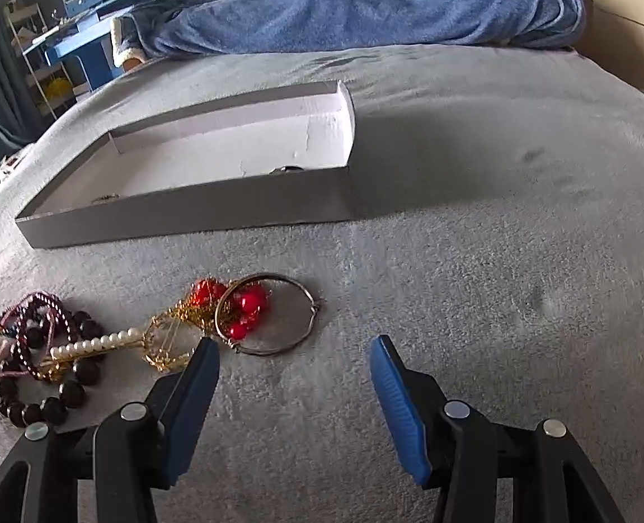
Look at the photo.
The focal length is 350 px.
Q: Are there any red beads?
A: Yes, a cluster of them.
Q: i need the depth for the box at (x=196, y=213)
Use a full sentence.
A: The distance between the camera and the box at (x=196, y=213) comes out to 0.205 m.
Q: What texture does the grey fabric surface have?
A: It looks soft and fuzzy, with a short pile.
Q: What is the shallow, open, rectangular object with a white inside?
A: An open grey box or lid
